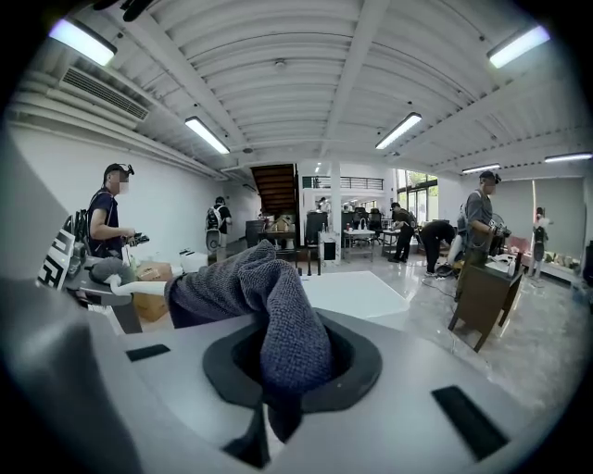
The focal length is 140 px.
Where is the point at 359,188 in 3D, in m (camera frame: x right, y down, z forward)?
(2.897, -2.289, 5.963)

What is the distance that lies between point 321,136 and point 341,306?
3.198m

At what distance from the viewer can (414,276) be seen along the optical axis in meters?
2.412

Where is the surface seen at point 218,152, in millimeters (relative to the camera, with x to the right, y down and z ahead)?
(-1858, -2014, 2735)

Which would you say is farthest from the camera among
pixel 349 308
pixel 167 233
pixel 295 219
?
pixel 295 219

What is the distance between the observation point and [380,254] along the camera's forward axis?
3956mm

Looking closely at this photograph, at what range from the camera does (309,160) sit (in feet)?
10.961

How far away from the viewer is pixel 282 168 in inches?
154.37

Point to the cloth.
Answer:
(295, 331)

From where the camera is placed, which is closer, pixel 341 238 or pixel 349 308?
pixel 349 308

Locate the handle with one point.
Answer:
[140,289]

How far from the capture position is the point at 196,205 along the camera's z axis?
3257mm

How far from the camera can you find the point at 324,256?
3317 millimetres

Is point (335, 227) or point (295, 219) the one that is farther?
point (295, 219)

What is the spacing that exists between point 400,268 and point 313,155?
3569 mm

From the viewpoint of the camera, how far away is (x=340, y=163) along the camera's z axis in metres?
3.423

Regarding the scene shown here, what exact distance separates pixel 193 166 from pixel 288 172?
2622 mm

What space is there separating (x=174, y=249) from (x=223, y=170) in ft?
7.613

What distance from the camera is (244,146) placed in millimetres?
2654
